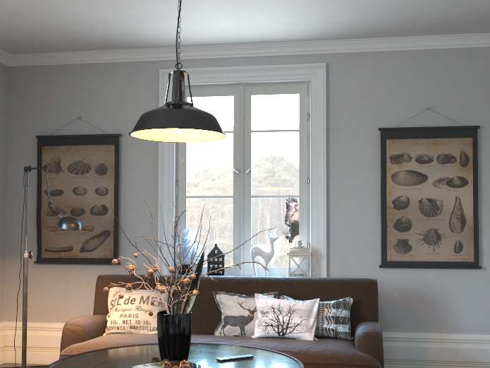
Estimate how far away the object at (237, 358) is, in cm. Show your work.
Edges: (216, 360), (253, 355)
True size ≈ 20.1 cm
Apparent size = √((253 - 216)² + (360 - 355)²) = 37 px
Focal length ≈ 630 px
Distance = focal length × true size / apparent size = 630 × 20.1 / 37 = 342.2 cm
